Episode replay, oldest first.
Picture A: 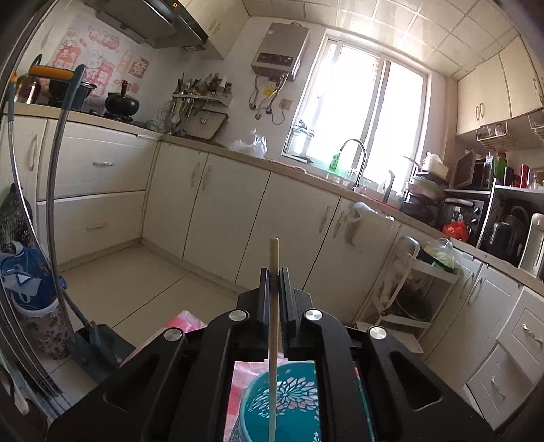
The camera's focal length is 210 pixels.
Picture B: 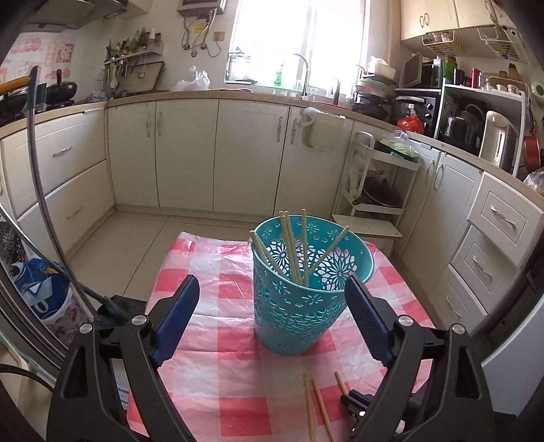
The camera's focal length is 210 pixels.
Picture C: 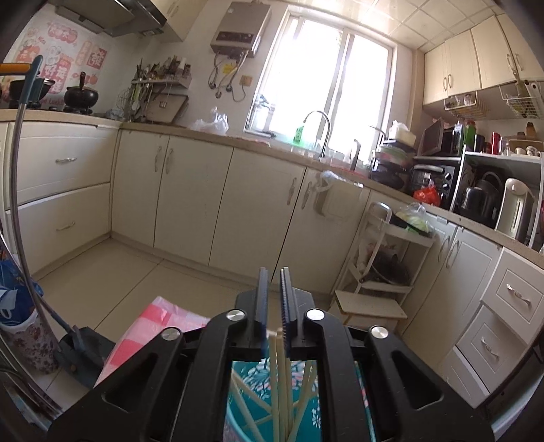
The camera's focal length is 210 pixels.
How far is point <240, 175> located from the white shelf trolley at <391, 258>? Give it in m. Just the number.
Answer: 0.91
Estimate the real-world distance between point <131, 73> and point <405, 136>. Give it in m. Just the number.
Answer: 2.22
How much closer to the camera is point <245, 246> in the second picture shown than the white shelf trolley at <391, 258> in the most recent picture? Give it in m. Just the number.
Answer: 0.54
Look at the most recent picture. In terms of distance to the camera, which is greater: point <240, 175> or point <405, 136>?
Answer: point <405, 136>
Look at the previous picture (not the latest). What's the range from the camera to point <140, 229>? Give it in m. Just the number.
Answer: 1.10
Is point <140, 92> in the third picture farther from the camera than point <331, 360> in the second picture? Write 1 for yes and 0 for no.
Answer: 1
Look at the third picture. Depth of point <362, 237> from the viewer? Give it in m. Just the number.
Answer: 1.03
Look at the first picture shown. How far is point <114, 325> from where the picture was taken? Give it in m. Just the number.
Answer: 0.61
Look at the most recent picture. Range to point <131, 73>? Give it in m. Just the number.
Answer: 1.13
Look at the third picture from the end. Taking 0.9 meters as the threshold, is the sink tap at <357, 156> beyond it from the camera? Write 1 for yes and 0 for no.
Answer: 1
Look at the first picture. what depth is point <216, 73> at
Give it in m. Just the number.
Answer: 1.47
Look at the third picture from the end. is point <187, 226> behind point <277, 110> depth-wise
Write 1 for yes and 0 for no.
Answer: 0
